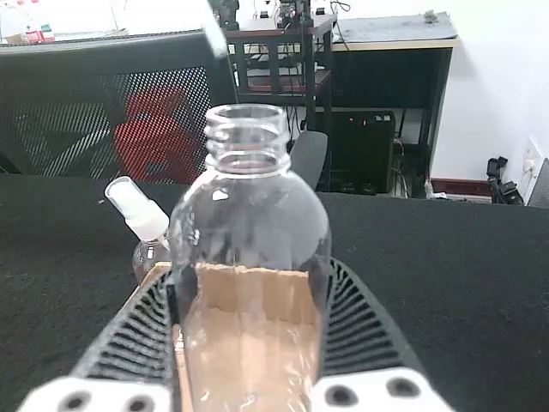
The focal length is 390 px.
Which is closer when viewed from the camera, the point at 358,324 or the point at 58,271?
the point at 358,324

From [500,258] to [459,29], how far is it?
1.415m

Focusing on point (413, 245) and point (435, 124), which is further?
point (435, 124)

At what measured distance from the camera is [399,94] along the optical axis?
5.401 feet

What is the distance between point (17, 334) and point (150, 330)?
30.9cm

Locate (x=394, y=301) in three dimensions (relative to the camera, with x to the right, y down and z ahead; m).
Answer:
(0.099, 0.078, 0.308)

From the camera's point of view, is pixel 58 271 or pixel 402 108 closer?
pixel 58 271

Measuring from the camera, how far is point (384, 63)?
1.583 m

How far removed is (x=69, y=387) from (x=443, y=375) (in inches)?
9.73

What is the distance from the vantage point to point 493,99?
1507 mm

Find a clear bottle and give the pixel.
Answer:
[250, 233]

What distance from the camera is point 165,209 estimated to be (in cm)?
45.6

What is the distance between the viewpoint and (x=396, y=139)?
1.752 m

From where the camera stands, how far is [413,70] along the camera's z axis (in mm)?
1570

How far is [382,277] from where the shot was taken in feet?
1.085

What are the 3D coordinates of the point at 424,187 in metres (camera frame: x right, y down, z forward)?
(0.677, -0.068, 1.700)

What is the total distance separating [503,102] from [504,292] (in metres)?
1.474

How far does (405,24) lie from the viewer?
61.66 inches
